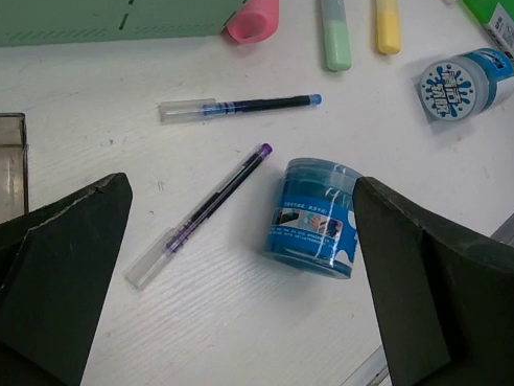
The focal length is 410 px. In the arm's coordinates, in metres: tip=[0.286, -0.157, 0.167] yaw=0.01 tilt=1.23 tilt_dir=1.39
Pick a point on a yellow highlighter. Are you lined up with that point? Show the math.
Yellow highlighter: pixel (389, 40)
Where the gripper would land if lowered straight down: (144, 221)
Gap right in the image ≈ 0.217 m
Gap up in the image ≈ 0.183 m
Image right, in the arm's axes = (cos(yaw), sin(yaw)) = (cos(0.01), sin(0.01)) = (1.000, 0.010)
Image up, in the arm's axes = (-sin(yaw), cos(yaw)) = (-0.010, 1.000)
Move = gap right × image right + gap up × image up = 0.217 × (1.000, 0.010) + 0.183 × (-0.010, 1.000) = (0.215, 0.185) m
Target = tip + move = (0.286, -0.157) + (0.215, 0.185) = (0.501, 0.028) m
Distance to move = √(0.215² + 0.185²) = 0.284 m
Lined up (within 0.02 m)? 0.284 ≥ 0.02, so no
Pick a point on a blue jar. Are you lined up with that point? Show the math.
Blue jar: pixel (311, 236)
Where the gripper would land if lowered straight down: (144, 221)
Gap right in the image ≈ 0.096 m
Gap up in the image ≈ -0.010 m
Image right, in the arm's axes = (cos(yaw), sin(yaw)) = (cos(0.01), sin(0.01)) = (1.000, 0.010)
Image up, in the arm's axes = (-sin(yaw), cos(yaw)) = (-0.010, 1.000)
Move = gap right × image right + gap up × image up = 0.096 × (1.000, 0.010) + (-0.010) × (-0.010, 1.000) = (0.096, -0.009) m
Target = tip + move = (0.286, -0.157) + (0.096, -0.009) = (0.382, -0.166) m
Distance to move = √(0.096² + (-0.009)²) = 0.096 m
Lined up (within 0.02 m)? 0.096 ≥ 0.02, so no
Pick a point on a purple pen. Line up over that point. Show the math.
Purple pen: pixel (156, 257)
Where the gripper would land if lowered straight down: (144, 221)
Gap right in the image ≈ 0.009 m
Gap up in the image ≈ -0.024 m
Image right, in the arm's axes = (cos(yaw), sin(yaw)) = (cos(0.01), sin(0.01)) = (1.000, 0.010)
Image up, in the arm's axes = (-sin(yaw), cos(yaw)) = (-0.010, 1.000)
Move = gap right × image right + gap up × image up = 0.009 × (1.000, 0.010) + (-0.024) × (-0.010, 1.000) = (0.009, -0.024) m
Target = tip + move = (0.286, -0.157) + (0.009, -0.024) = (0.295, -0.181) m
Distance to move = √(0.009² + (-0.024)²) = 0.026 m
Lined up before the move (within 0.02 m)? 0.026 ≥ 0.02, so no
